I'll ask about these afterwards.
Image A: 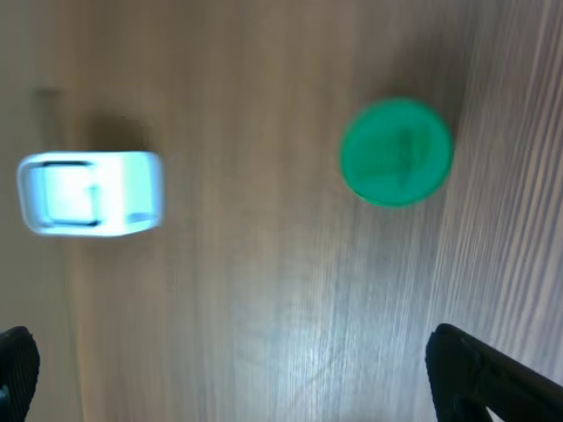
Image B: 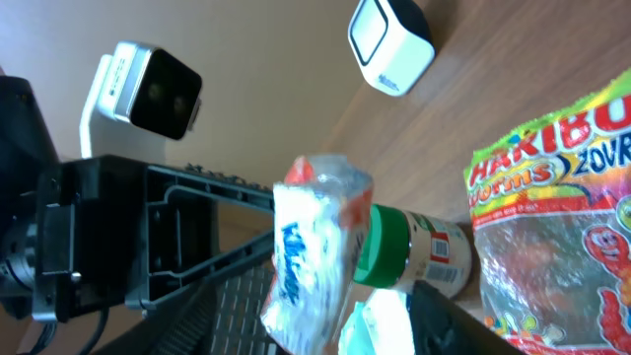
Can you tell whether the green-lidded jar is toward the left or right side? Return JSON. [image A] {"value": "right"}
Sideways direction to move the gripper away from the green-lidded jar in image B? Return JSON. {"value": "left"}
